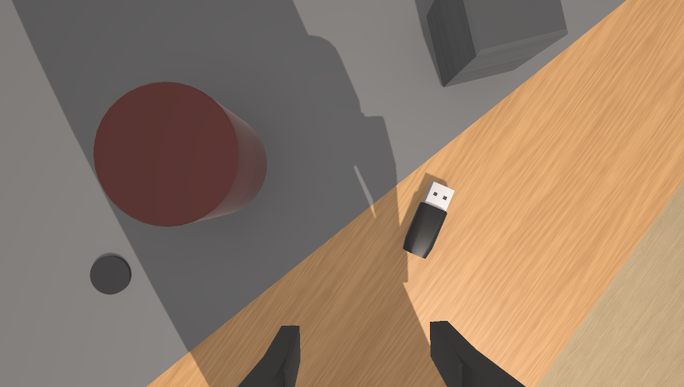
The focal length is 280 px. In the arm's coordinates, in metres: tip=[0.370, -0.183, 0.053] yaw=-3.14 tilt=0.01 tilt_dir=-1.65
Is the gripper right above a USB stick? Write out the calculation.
USB stick: at (428, 220)
Going straight down, the gripper lands at: (359, 308)
Offset right in the picture ≈ 0.034 m
Offset up in the picture ≈ 0.047 m
Picture right, in the arm's axes = (cos(yaw), sin(yaw)) = (cos(-3.14), sin(-3.14)) = (-1.000, -0.002)
Picture up, in the arm's axes = (-sin(yaw), cos(yaw)) = (0.002, -1.000)
Move = offset right · picture right + offset up · picture up = 0.034 · (-1.000, -0.002) + 0.047 · (0.002, -1.000) = (-0.034, -0.047) m
Target = tip + move = (0.370, -0.183) + (-0.034, -0.047) = (0.336, -0.230) m
Distance to move = √((-0.034)² + (-0.047)²) = 0.058 m
Lined up (within 0.02 m)? 0.058 ≥ 0.02, so no
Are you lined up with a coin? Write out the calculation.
Coin: at (110, 274)
Going straight down, the gripper lands at: (359, 308)
Offset right in the picture ≈ -0.129 m
Offset up in the picture ≈ 0.022 m
Picture right, in the arm's axes = (cos(yaw), sin(yaw)) = (cos(-3.14), sin(-3.14)) = (-1.000, -0.002)
Picture up, in the arm's axes = (-sin(yaw), cos(yaw)) = (0.002, -1.000)
Move = offset right · picture right + offset up · picture up = -0.129 · (-1.000, -0.002) + 0.022 · (0.002, -1.000) = (0.129, -0.022) m
Target = tip + move = (0.370, -0.183) + (0.129, -0.022) = (0.499, -0.205) m
Distance to move = √(0.129² + (-0.022)²) = 0.131 m
Lined up (within 0.02 m)? 0.131 ≥ 0.02, so no
